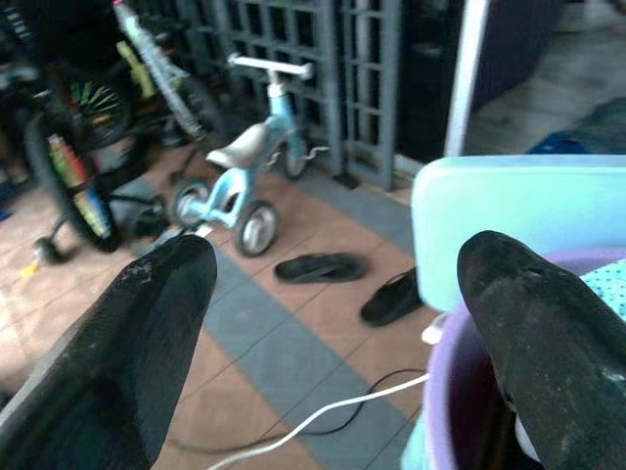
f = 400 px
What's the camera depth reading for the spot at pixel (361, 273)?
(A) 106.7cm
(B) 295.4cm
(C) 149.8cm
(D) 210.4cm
(A)

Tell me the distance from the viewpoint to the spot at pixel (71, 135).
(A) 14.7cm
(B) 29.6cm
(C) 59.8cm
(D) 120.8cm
(D)

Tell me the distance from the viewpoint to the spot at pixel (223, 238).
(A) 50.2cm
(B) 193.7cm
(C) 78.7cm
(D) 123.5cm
(D)

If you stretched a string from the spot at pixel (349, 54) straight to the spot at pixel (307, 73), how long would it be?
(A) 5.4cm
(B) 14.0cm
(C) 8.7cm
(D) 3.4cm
(B)

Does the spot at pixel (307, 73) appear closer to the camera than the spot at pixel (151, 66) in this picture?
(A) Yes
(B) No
(A)

